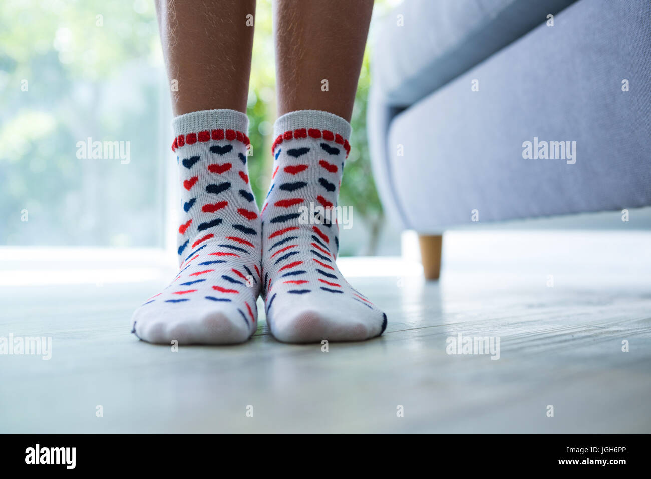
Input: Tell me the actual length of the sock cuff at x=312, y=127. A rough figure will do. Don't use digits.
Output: Seventy-four millimetres.
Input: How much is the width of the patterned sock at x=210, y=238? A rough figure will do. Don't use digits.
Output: Seventy-five millimetres.
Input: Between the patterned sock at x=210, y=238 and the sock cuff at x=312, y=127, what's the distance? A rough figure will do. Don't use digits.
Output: One hundred forty-four millimetres.
